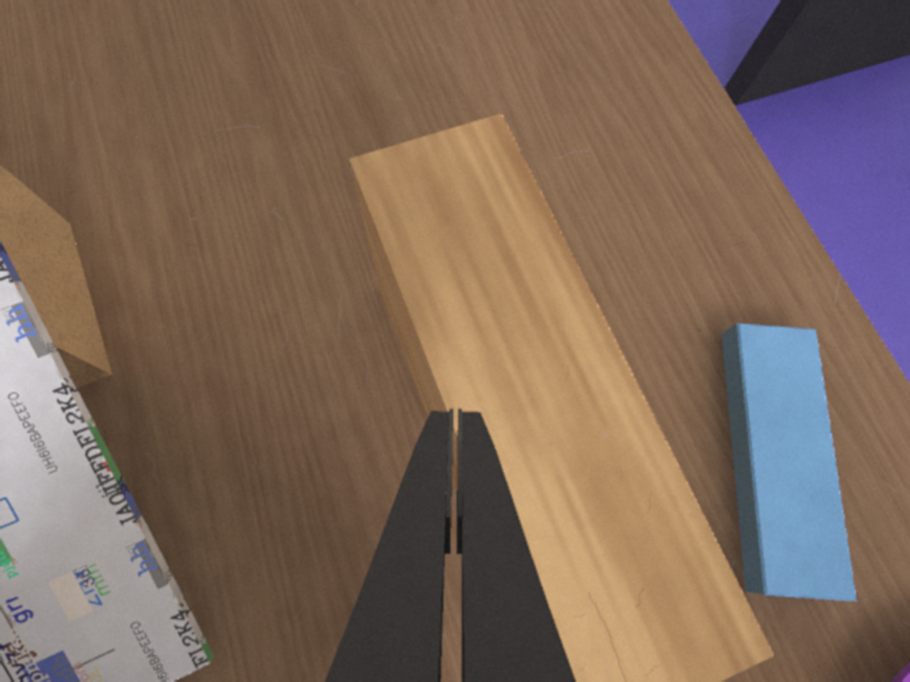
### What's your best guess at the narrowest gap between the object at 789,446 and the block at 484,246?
4.0 cm

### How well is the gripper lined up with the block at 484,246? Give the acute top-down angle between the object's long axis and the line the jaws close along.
68 deg

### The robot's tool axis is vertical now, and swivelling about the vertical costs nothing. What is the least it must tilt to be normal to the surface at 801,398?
0 deg

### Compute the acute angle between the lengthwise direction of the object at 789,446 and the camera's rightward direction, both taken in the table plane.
86 deg

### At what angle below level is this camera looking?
71 deg

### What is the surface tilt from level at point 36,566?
26 deg

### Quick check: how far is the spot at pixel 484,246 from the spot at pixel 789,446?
14.7 cm

